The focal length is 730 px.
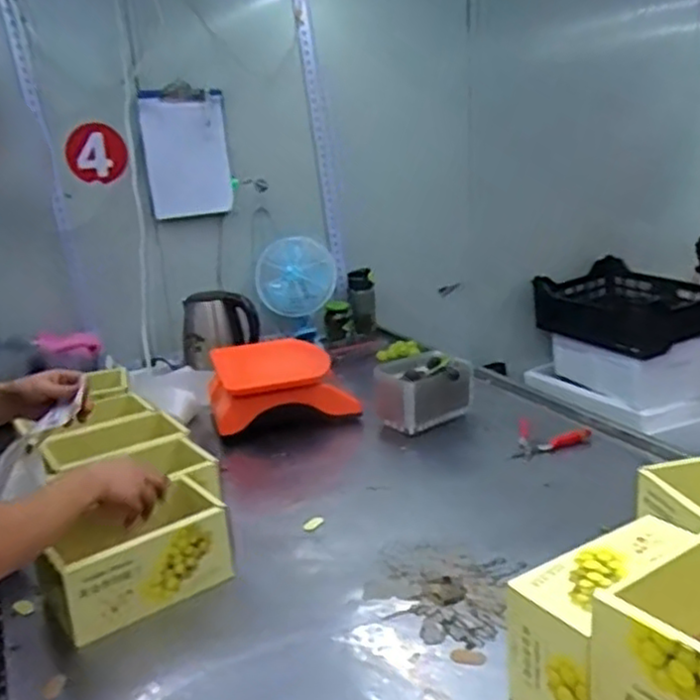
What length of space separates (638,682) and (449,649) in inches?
12.55

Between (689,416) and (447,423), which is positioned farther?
(689,416)

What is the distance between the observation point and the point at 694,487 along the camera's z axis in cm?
101.2

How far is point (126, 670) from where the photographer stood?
33.85 inches

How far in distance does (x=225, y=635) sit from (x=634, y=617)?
530mm

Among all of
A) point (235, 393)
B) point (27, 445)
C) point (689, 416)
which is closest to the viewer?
point (27, 445)

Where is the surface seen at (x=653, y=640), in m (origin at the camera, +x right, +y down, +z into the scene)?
(0.223, 0.212, 0.536)

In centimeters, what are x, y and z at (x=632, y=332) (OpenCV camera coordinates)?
(80.3, -4.9, 208.3)

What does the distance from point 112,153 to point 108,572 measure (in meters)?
0.97

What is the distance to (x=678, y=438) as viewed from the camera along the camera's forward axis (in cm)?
220.0

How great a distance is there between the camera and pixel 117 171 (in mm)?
1587

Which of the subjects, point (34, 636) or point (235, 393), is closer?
point (34, 636)

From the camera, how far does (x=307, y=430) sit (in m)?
1.44

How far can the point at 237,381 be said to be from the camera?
144.2 centimetres

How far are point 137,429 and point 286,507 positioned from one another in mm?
343

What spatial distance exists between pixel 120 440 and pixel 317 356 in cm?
40.6

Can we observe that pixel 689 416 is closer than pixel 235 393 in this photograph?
No

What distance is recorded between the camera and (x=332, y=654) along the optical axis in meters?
0.84

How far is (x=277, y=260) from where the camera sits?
69.47 inches

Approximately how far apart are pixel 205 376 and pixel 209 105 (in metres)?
0.61

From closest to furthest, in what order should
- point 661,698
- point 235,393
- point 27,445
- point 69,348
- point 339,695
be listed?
1. point 661,698
2. point 339,695
3. point 27,445
4. point 235,393
5. point 69,348

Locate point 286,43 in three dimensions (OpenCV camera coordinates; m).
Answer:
(-0.149, -0.717, 1.710)

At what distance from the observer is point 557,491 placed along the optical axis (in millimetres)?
1146
